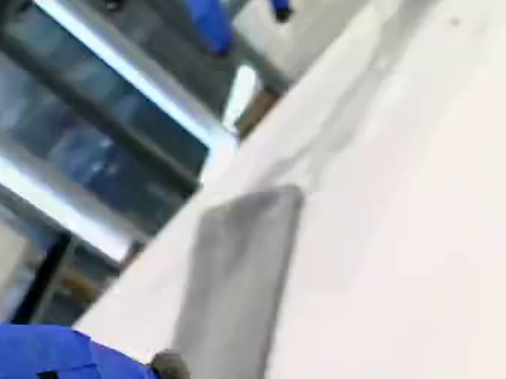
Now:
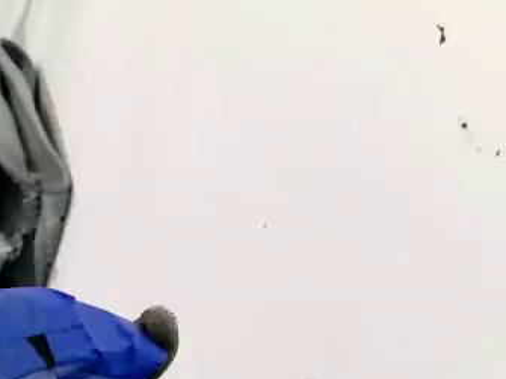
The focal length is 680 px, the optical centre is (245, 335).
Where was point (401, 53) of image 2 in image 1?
out of view
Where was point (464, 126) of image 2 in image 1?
out of view
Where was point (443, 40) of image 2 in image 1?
out of view
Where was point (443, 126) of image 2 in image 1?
out of view
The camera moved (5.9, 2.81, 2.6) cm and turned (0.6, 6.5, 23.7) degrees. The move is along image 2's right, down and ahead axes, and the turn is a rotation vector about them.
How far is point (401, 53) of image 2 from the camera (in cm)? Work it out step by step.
Same point in image 1: out of view, so can't triangulate
Depth ≈ 14.2 cm
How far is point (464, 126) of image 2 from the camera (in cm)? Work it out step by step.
Same point in image 1: out of view, so can't triangulate
Depth ≈ 12.6 cm
